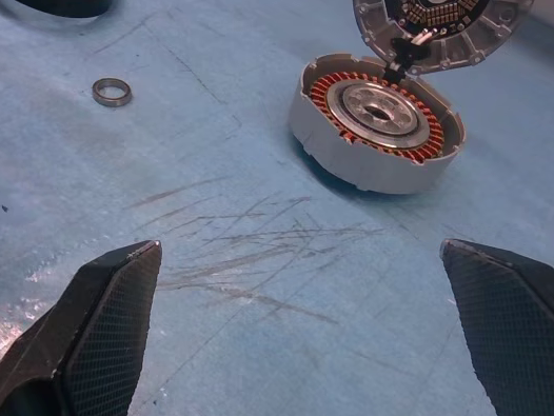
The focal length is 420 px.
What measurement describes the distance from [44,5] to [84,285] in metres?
0.239

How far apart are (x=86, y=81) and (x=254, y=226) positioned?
0.127m

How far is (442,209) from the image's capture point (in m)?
0.241

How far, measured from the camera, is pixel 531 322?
7.3 cm

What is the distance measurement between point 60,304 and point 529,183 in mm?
298

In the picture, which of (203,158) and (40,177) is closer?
(40,177)

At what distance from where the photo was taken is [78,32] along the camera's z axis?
25.0 cm

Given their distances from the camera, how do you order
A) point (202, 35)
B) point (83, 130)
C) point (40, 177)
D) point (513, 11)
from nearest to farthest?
point (40, 177), point (83, 130), point (513, 11), point (202, 35)

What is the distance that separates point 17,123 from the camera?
0.190m

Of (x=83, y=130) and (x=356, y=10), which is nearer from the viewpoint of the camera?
(x=83, y=130)

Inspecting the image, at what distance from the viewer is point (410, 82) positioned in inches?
10.37

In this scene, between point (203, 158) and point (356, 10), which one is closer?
point (203, 158)

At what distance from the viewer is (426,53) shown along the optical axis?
254 mm

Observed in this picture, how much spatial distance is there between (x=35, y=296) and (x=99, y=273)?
0.086m

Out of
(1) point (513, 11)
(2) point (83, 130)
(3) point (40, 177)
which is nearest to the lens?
(3) point (40, 177)

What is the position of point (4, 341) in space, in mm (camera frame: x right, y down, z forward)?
(-90, 44, 131)

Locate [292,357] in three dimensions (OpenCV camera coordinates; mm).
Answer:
(6, 57, 158)

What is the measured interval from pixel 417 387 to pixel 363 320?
0.104ft

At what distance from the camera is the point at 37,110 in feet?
0.654

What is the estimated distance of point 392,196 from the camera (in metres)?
0.235

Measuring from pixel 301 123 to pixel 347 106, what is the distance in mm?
28

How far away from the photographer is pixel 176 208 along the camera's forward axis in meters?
0.187

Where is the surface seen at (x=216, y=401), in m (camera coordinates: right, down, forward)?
(-0.021, 0.066, 0.140)
